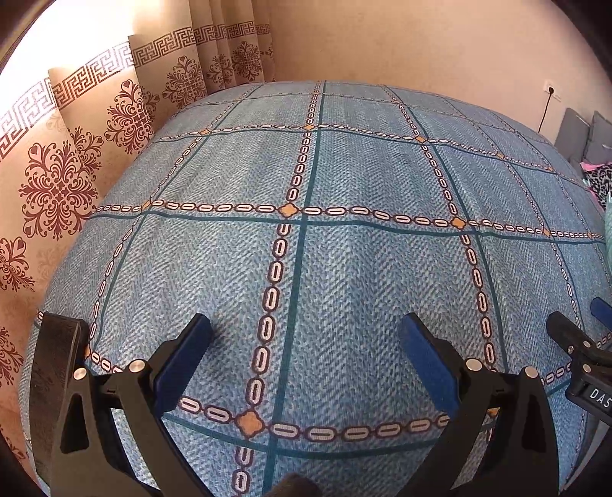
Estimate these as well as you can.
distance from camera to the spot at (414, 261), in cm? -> 13.7 cm
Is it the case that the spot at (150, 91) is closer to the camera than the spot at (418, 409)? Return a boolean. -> false
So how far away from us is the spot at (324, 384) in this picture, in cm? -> 9.9 cm
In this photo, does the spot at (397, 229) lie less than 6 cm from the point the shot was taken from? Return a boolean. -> false
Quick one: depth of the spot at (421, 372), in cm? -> 8.3 cm
